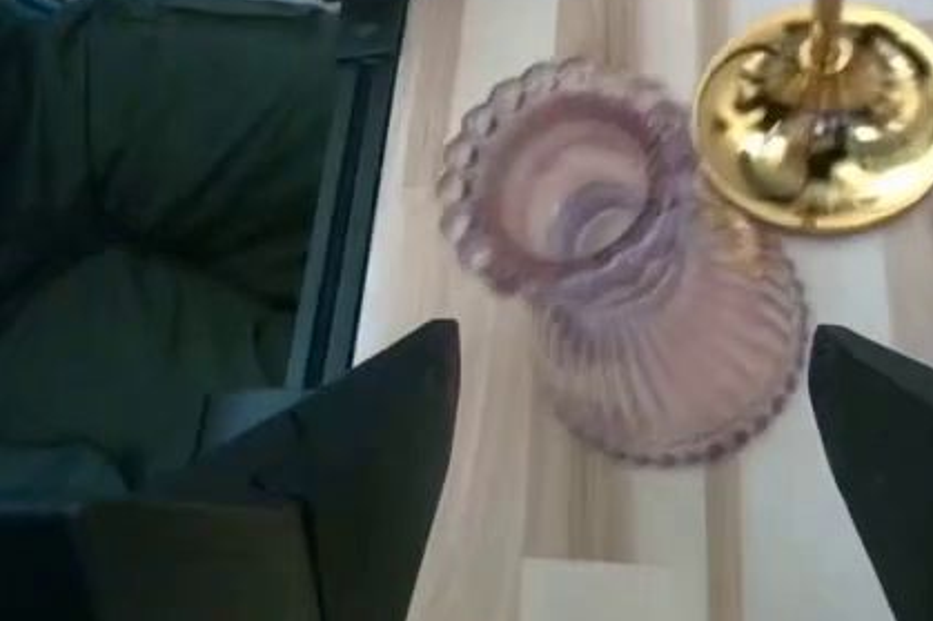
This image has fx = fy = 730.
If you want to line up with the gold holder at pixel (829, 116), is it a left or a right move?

right

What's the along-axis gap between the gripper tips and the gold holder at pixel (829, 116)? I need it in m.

0.083

